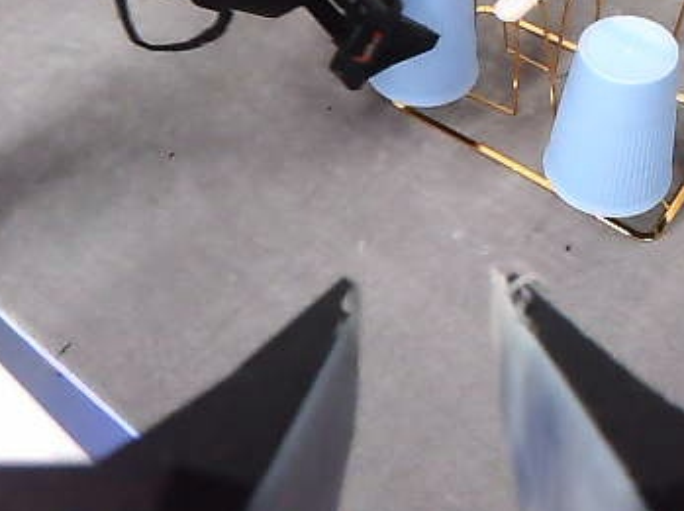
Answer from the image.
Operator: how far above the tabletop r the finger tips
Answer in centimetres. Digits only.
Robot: 39.2
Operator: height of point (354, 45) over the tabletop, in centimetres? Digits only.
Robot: 14.4
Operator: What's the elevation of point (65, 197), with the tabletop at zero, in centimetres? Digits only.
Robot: 0.0
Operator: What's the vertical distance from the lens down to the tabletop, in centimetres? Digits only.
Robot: 50.8
